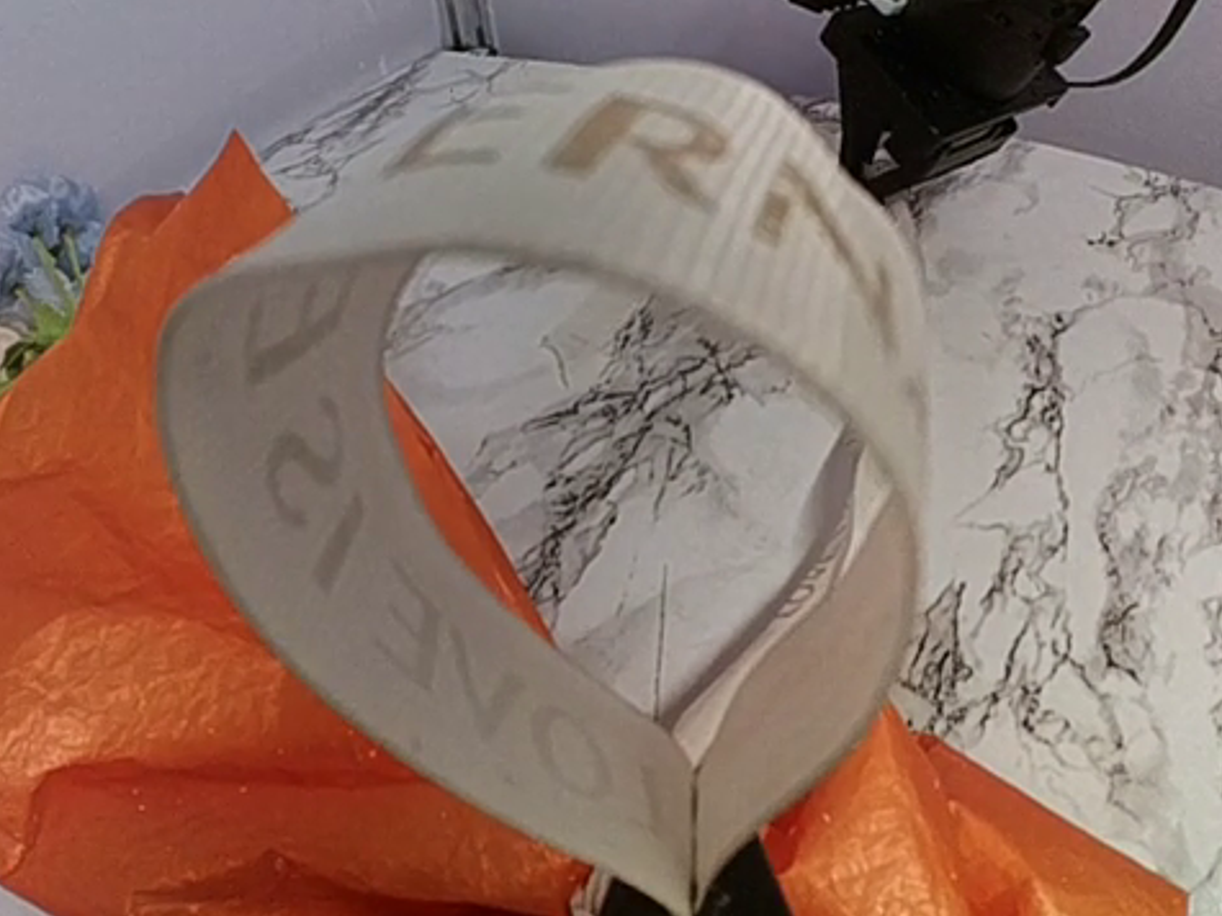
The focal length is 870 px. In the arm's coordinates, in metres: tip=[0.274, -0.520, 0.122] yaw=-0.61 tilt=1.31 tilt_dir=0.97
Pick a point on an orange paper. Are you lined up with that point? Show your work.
Orange paper: pixel (63, 683)
Spot straight below the gripper: below the picture
Gap right in the picture: about -0.167 m
Gap up in the picture: about 0.045 m
Picture right, in the arm's axes = (cos(yaw), sin(yaw)) = (cos(-0.61), sin(-0.61)) = (0.820, -0.573)
Picture up, in the arm's axes = (-sin(yaw), cos(yaw)) = (0.573, 0.820)
Move = gap right * picture right + gap up * picture up = -0.167 * (0.820, -0.573) + 0.045 * (0.573, 0.820) = (-0.111, 0.133) m
Target = tip + move = (0.274, -0.520) + (-0.111, 0.133) = (0.163, -0.387) m
Length of the move = sqrt((-0.111)^2 + 0.133^2) = 0.173 m
Lined up (within 0.02 m)? 0.173 >= 0.02, so no
